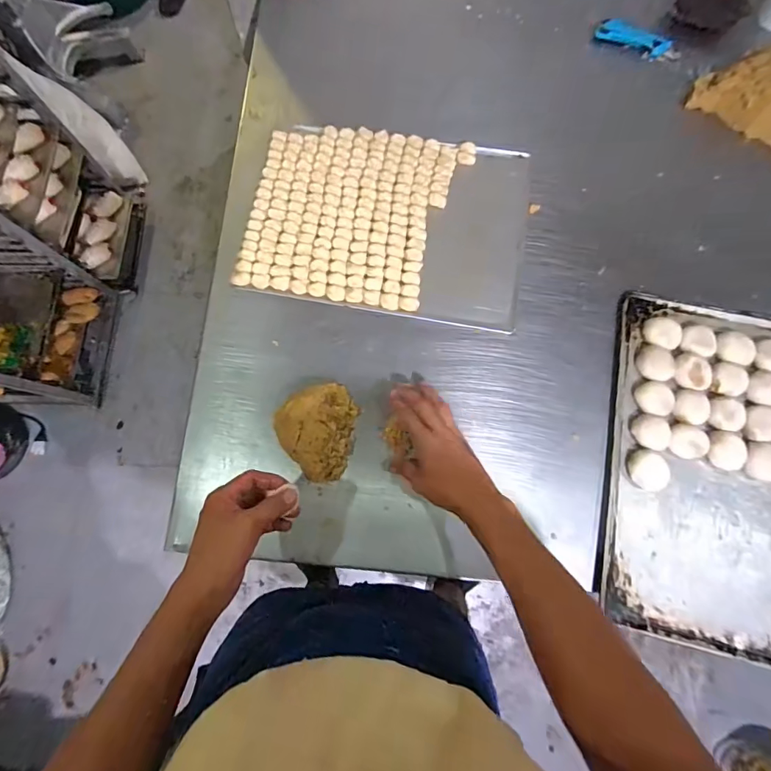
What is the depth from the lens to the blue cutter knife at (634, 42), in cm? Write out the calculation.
Edge pixels: (595, 26), (676, 53)
Real span across the view ≈ 15.9 cm
Span in the image = √((676 − 595)² + (53 − 26)²) = 85 px
Focal length ≈ 440 px
Depth = focal length × real span ÷ span in the image = 440 × 15.9 ÷ 85 = 82.3 cm
